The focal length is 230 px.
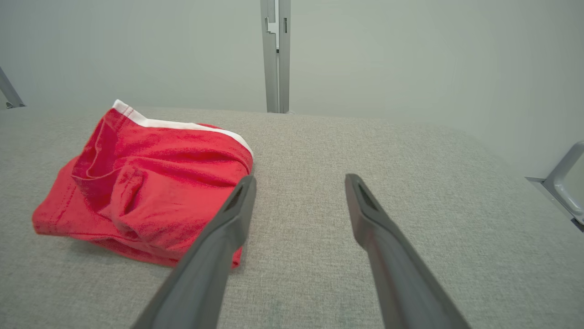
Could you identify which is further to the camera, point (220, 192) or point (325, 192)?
point (325, 192)

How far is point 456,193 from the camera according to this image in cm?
26.5

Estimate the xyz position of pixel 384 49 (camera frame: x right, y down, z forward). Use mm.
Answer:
(256, -312, 612)

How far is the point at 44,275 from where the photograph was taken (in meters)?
0.17

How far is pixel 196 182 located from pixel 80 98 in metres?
0.92

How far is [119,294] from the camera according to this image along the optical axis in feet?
0.54

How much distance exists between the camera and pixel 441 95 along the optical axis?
0.66m

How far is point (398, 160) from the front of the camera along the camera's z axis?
31.1 centimetres

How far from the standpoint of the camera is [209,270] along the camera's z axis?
64 millimetres

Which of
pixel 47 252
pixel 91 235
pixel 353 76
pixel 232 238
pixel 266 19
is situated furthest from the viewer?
pixel 353 76

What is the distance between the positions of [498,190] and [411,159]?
0.354 ft

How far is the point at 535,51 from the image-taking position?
562 millimetres

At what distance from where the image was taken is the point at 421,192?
0.862ft

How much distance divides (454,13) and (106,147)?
2.507 ft

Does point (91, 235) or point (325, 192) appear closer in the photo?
point (91, 235)

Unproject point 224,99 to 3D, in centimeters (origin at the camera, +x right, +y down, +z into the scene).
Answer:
(-21.8, -20.7, 73.5)

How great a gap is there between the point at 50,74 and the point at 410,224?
115.2 centimetres

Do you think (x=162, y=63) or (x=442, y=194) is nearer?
(x=442, y=194)

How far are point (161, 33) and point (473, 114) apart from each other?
0.97 m

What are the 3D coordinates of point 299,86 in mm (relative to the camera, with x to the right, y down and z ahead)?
(24, -236, 698)

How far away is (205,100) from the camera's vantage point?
0.74m

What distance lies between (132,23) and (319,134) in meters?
0.67

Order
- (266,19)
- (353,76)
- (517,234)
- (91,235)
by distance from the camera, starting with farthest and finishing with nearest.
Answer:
(353,76), (266,19), (517,234), (91,235)
